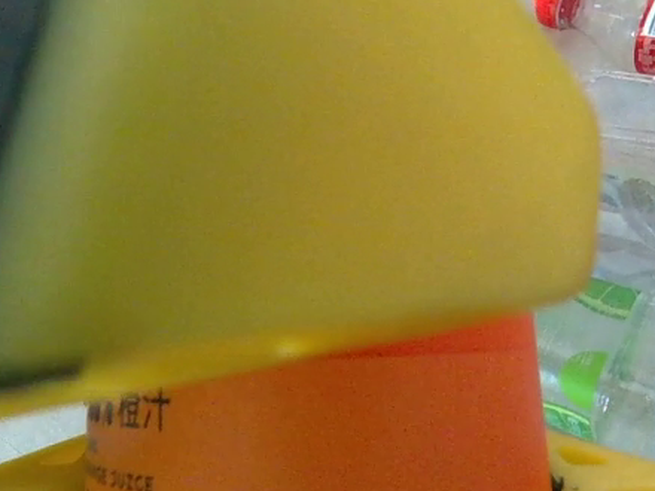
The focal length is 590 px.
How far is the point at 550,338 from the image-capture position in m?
0.226

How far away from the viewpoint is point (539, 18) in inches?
15.57

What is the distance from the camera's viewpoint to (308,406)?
0.186 feet

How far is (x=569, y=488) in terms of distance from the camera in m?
0.069

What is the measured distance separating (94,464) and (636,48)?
0.367m

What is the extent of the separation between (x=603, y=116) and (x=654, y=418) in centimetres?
14.4

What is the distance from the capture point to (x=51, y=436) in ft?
1.193

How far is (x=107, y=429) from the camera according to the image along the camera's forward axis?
6.1 centimetres

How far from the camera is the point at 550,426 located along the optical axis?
0.824 feet

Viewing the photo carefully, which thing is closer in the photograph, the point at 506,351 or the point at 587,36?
the point at 506,351

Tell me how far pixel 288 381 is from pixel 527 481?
2.8cm

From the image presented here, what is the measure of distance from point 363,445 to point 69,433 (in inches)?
14.17

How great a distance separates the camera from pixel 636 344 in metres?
0.215

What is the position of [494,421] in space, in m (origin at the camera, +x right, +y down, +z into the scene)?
(0.017, 0.018, 0.061)

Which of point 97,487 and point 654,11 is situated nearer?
point 97,487

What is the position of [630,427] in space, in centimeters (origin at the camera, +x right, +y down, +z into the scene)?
(12.9, 7.7, 25.0)

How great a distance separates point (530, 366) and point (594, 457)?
0.023 m

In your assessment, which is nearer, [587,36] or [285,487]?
[285,487]

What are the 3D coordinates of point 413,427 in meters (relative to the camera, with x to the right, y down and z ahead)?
(0.008, 0.018, 0.057)

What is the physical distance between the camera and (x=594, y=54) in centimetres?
38.7

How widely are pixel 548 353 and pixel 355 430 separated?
18.7 cm

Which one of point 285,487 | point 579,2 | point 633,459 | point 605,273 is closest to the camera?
point 285,487

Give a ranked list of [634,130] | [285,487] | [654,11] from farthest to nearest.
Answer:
[654,11]
[634,130]
[285,487]
